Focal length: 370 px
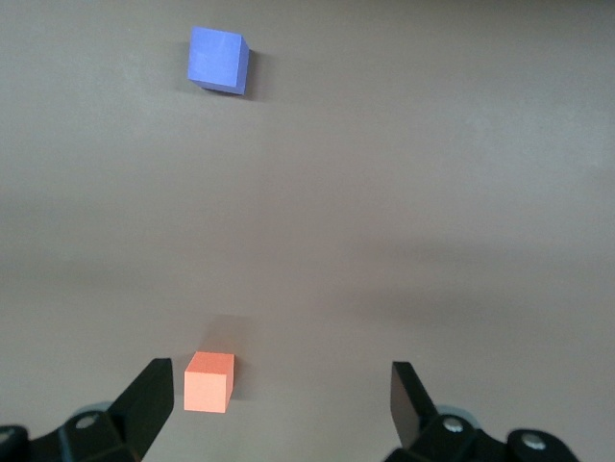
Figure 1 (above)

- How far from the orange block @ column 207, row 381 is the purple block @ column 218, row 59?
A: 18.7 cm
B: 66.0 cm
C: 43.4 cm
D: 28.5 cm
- C
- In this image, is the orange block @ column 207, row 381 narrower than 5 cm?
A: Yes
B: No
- B
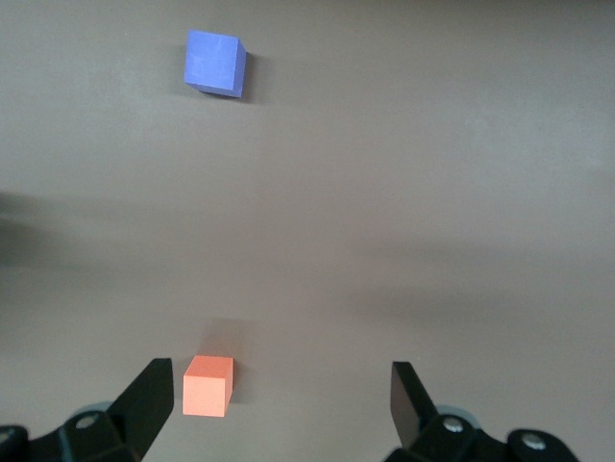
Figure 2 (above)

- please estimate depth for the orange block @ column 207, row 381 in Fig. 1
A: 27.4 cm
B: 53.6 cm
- B
